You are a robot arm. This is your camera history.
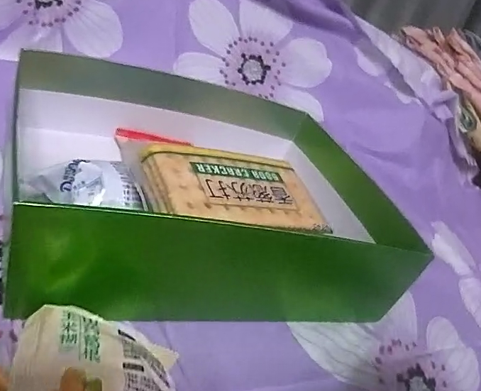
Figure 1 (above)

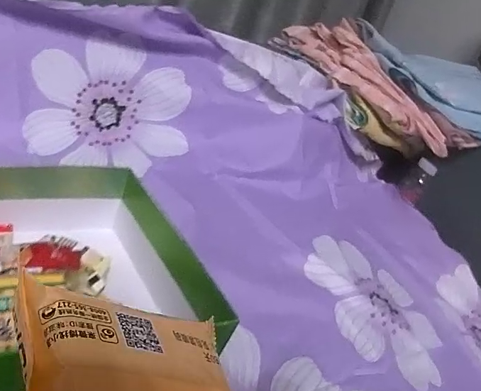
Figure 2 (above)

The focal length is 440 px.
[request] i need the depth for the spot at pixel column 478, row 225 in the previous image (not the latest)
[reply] 76 cm.
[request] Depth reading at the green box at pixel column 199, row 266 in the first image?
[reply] 21 cm.
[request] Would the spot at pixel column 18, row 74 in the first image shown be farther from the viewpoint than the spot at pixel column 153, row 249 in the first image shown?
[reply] Yes.
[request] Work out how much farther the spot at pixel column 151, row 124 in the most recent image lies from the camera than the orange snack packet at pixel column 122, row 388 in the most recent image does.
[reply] Roughly 52 cm.
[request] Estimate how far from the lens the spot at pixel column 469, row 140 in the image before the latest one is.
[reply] I'd say 80 cm.
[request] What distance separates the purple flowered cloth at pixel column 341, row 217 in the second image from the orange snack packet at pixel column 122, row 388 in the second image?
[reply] approx 66 cm
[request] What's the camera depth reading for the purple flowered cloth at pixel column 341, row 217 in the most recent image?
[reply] Its depth is about 73 cm.
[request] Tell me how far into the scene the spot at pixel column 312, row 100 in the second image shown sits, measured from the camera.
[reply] 74 cm from the camera.
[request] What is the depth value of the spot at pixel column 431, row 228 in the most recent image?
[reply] I'd estimate 78 cm.
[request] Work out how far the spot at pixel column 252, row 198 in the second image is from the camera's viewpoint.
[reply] It's roughly 60 cm from the lens.
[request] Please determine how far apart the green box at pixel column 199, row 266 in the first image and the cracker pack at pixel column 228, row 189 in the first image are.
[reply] Best guess: 4 cm.
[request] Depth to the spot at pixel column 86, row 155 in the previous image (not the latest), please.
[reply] It's roughly 33 cm from the lens.
